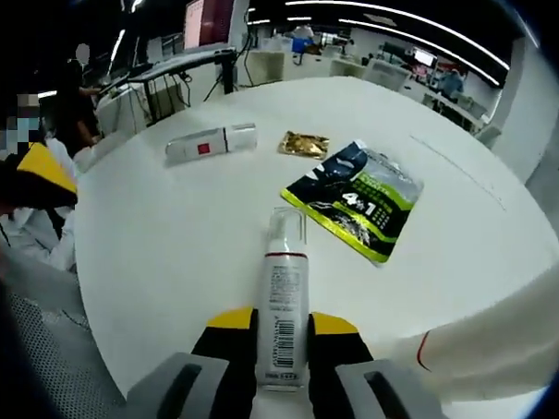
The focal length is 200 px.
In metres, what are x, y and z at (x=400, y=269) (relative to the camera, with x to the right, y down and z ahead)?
(0.103, 0.050, 0.137)

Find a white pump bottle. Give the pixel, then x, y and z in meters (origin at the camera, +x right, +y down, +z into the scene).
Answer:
(282, 297), at (0.001, 0.048, 0.099)

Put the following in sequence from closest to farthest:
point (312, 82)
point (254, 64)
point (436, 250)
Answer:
point (436, 250), point (312, 82), point (254, 64)

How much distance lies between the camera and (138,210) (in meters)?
0.183

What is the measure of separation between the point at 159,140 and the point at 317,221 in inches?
12.34

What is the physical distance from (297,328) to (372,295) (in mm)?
72

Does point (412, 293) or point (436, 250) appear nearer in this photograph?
point (412, 293)

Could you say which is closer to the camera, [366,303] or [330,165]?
[366,303]

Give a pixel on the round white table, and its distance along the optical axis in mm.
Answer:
(164, 251), 151 mm

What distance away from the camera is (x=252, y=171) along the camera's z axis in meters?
0.220

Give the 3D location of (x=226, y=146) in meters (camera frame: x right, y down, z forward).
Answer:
(-0.069, -0.084, 0.241)

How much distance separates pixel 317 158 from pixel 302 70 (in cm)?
269.3

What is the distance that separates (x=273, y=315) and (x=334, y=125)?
0.318 metres

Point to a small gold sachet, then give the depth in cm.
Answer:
(304,143), 26.0 cm

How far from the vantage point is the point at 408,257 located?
5.72 inches

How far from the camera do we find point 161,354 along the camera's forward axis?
0.304ft

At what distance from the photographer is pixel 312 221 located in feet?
0.563

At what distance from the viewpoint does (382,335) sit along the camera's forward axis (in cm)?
10.4

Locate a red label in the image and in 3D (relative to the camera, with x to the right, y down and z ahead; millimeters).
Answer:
(204, 147), at (-97, -82, 232)

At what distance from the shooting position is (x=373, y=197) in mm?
188

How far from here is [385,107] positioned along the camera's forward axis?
446 millimetres
